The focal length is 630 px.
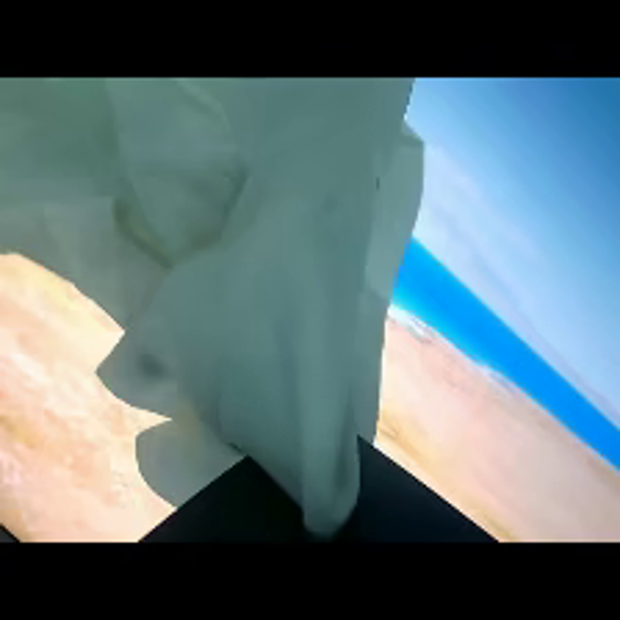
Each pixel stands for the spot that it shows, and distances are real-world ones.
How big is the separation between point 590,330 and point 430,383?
146mm

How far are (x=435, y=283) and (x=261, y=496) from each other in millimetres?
421

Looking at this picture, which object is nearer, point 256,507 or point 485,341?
point 256,507

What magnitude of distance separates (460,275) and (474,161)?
95mm

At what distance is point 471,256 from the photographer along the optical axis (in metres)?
0.520

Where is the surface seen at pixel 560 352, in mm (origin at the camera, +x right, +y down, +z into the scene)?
(241, 7, 527)

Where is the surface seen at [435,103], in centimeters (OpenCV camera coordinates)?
(13.7, -19.8, 52.3)

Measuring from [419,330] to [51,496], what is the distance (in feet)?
1.016

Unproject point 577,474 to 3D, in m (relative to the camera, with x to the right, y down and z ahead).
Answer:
(0.254, 0.108, 0.527)

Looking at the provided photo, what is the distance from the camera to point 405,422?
50.8 centimetres

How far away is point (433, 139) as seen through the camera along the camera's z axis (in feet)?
1.709

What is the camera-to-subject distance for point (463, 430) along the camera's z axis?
0.516 meters

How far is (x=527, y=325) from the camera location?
0.524 m

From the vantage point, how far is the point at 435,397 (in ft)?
1.683

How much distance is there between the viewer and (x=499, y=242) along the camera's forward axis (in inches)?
20.64

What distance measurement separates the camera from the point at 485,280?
0.521 m

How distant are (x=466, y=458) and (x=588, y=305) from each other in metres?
0.165

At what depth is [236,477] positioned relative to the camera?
13.4 centimetres

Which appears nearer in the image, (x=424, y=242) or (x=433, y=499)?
(x=433, y=499)

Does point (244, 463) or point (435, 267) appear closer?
point (244, 463)
